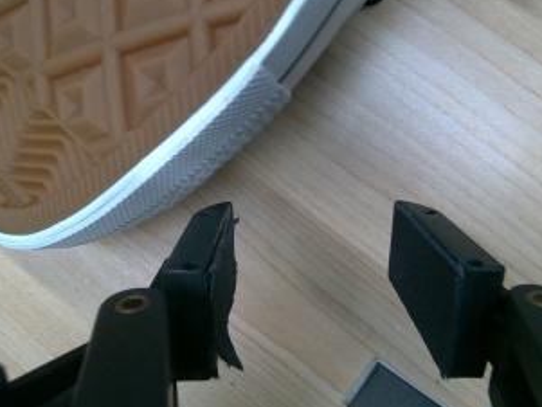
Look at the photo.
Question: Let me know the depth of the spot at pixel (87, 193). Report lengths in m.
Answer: 0.097m

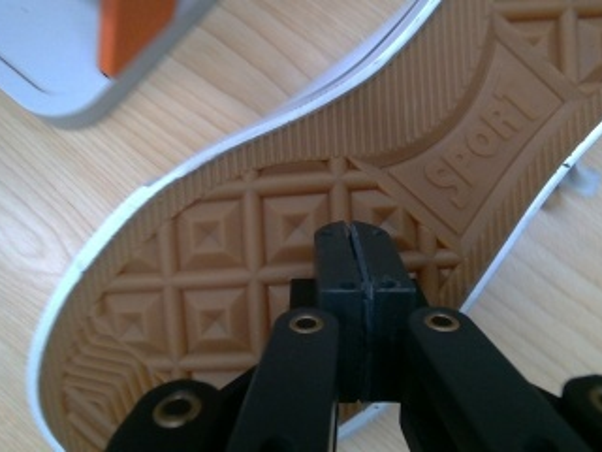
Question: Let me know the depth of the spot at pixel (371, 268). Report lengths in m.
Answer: 0.084m

